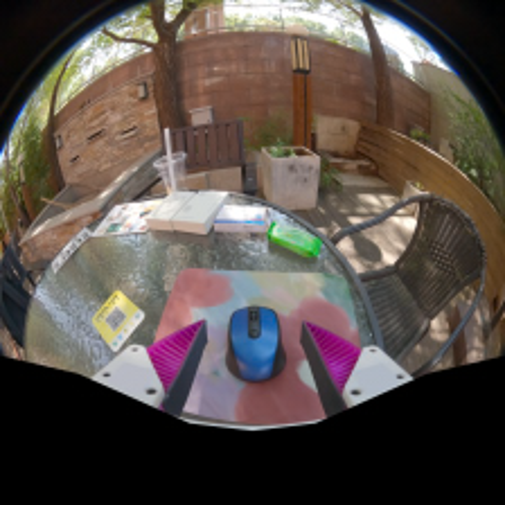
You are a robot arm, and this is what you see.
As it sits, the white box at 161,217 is 2.9 cm tall.
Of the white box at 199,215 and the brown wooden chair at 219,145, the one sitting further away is the brown wooden chair.
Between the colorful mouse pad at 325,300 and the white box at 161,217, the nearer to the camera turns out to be the colorful mouse pad.
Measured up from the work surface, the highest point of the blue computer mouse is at 3.8 cm.
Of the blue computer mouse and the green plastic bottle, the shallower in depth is the blue computer mouse.
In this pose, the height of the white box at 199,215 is 2.7 cm.
